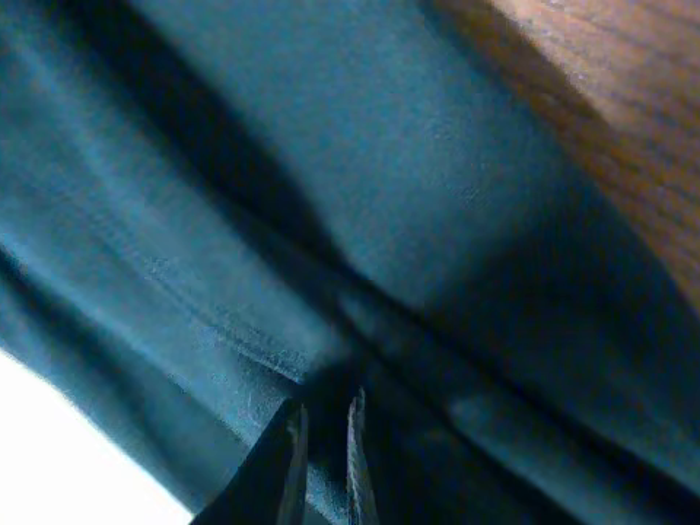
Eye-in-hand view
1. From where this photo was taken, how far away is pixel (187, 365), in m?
0.111 metres
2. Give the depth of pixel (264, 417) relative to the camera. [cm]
10.6 centimetres
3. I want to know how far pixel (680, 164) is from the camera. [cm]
7.7 centimetres
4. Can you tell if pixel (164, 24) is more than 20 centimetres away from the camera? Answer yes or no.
No
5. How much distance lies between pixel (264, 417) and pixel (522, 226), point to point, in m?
0.068 metres
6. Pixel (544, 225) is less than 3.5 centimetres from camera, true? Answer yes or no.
No
